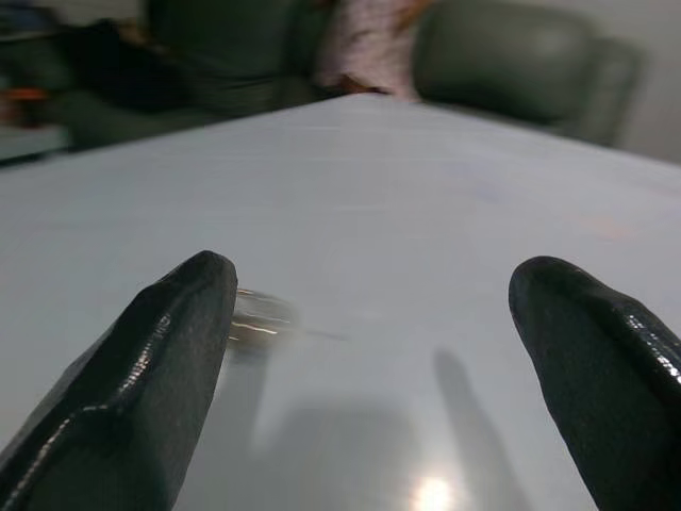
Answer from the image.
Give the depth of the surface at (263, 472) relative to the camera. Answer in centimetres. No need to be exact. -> It's roughly 13 centimetres from the lens.
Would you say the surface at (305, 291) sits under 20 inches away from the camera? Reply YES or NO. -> YES
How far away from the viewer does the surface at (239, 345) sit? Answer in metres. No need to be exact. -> About 0.18 metres from the camera.
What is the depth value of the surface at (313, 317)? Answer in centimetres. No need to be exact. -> It's roughly 20 centimetres from the lens.
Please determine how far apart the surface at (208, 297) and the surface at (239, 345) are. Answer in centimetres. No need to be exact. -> Around 10 centimetres.
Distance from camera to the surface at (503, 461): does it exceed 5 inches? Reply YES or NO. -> YES
